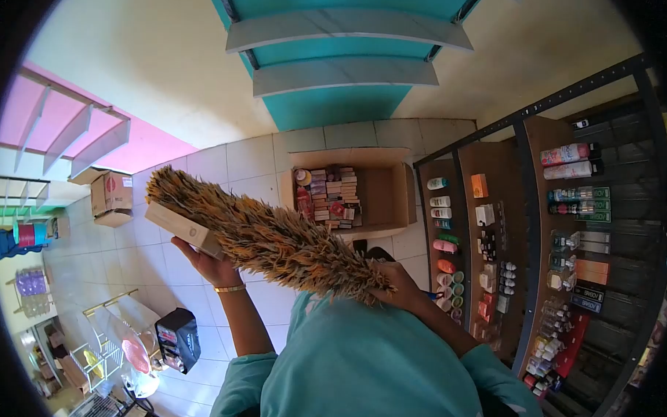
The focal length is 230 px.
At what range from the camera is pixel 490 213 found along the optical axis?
75.1 centimetres

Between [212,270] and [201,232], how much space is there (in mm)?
109

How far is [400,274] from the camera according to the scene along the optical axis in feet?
1.124

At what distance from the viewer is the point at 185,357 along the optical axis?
969 mm

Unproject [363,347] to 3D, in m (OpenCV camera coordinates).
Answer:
(0.033, 0.153, 0.213)

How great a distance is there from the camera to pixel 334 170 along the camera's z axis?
113.0 cm

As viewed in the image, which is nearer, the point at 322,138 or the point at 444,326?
the point at 444,326

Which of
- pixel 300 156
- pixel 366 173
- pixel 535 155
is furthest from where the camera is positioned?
pixel 366 173

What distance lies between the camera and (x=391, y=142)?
4.131ft

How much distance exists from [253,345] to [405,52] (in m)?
0.896

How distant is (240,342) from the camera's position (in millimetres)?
330

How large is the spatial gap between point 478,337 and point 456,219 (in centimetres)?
60.6

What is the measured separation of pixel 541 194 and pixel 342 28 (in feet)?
2.136

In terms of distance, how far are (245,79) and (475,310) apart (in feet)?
4.637

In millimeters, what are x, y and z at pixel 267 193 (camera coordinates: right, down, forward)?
(-378, -86, 1253)

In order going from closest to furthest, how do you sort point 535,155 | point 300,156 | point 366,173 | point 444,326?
point 444,326 → point 535,155 → point 300,156 → point 366,173

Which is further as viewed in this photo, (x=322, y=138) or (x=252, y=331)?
(x=322, y=138)

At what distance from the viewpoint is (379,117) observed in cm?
117.6

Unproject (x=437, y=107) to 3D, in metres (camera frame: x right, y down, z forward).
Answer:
(0.629, -0.615, 1.171)

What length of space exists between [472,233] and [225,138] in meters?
1.310

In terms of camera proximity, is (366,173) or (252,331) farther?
(366,173)

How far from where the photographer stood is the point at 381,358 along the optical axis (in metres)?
0.197

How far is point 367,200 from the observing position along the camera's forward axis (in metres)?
1.242
